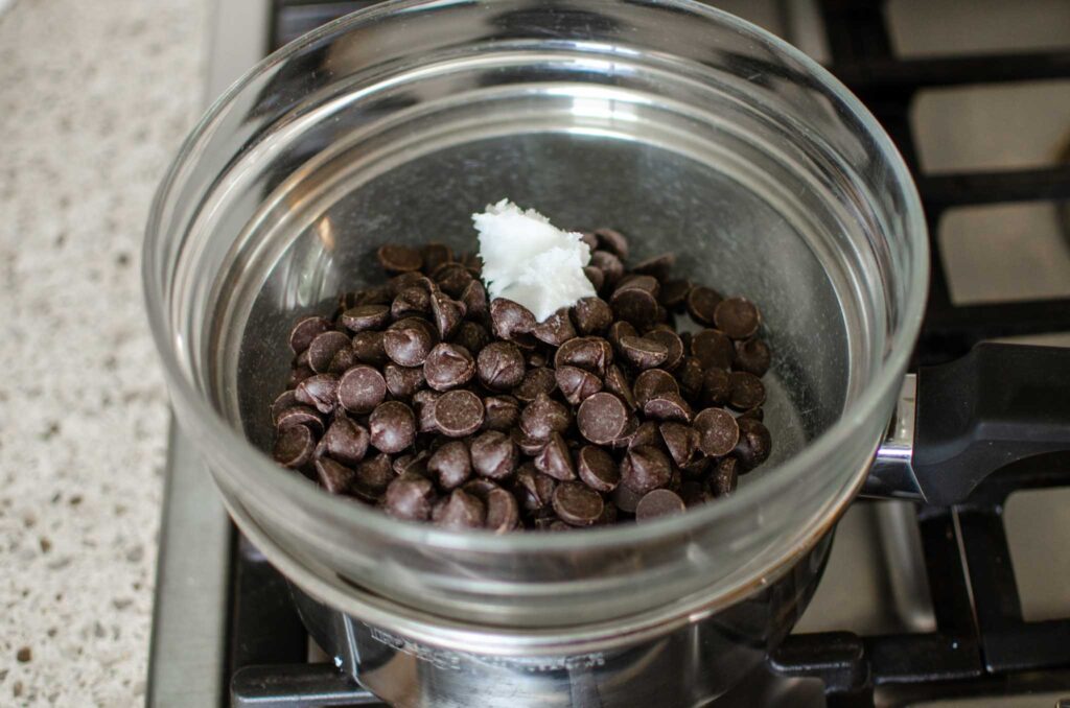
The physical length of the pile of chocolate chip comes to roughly 4 inches.
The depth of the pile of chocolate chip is 15 inches.
